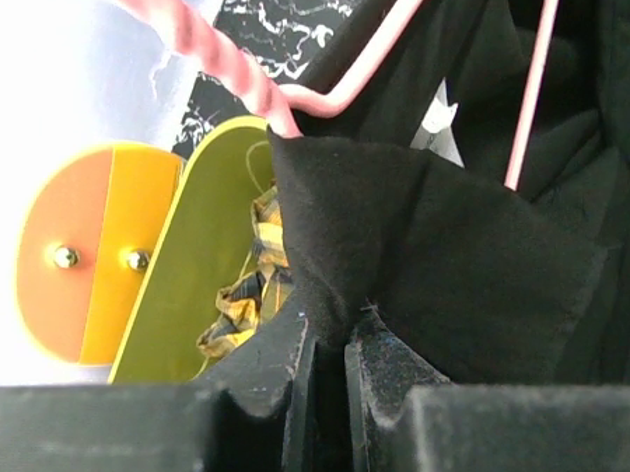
- deeper object, pixel column 445, row 285 vs pixel column 366, row 30: Pixel column 445, row 285.
- pixel column 310, row 275 z distance from camera: 10.1 cm.
- d_depth(pixel column 424, row 216, pixel column 256, row 102): 3.2 cm.
- pixel column 209, row 231 camera range: 51.9 cm.
- pixel column 485, row 98 observed depth: 17.3 cm.
